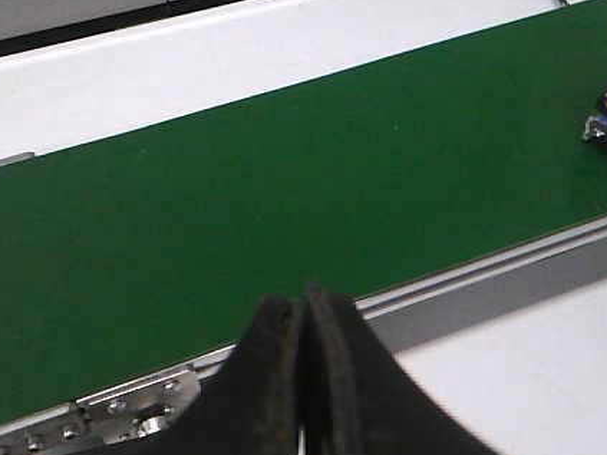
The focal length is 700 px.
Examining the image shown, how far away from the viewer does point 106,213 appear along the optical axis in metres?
0.367

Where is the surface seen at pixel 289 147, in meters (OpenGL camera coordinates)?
(-0.008, 0.045, -0.388)

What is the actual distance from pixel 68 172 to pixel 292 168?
0.122 meters

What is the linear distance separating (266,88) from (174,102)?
0.222 feet

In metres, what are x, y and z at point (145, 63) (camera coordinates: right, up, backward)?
(-0.121, 0.125, -0.531)

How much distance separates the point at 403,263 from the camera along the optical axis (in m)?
0.341

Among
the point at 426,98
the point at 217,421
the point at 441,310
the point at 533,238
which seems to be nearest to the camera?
the point at 217,421

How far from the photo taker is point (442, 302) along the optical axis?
36.3 centimetres

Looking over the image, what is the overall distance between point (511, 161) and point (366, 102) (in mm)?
89

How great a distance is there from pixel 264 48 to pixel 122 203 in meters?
0.218

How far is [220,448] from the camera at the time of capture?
71 mm

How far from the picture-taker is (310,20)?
55.3cm

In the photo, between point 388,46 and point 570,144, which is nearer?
point 570,144

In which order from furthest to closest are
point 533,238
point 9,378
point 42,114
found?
point 42,114 → point 533,238 → point 9,378

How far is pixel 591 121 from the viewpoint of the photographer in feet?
1.183

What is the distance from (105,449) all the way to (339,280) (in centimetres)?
12.7

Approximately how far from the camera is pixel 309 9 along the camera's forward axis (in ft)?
1.842

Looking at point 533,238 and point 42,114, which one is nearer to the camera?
point 533,238

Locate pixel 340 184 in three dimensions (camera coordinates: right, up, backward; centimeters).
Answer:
(2.0, 2.3, -37.1)

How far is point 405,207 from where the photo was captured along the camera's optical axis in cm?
36.0

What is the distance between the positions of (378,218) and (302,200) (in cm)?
4.1

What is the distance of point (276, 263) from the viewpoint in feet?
1.130
